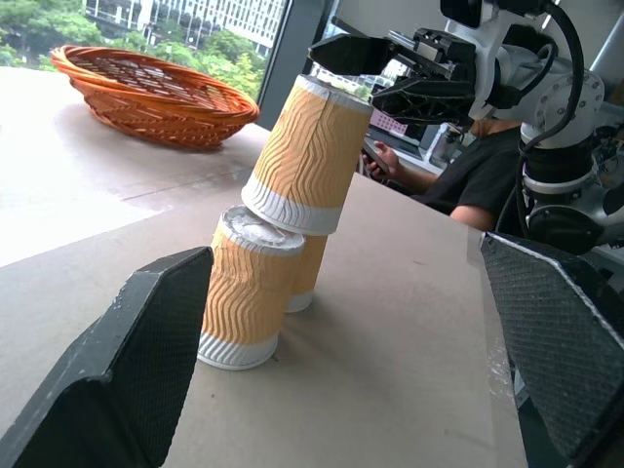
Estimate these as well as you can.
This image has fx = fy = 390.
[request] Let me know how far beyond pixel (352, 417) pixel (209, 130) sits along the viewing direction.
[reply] 285 mm
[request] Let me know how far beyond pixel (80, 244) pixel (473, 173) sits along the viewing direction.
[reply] 652 mm
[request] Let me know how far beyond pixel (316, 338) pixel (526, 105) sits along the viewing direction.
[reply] 48 mm
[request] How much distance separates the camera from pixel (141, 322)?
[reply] 64 mm
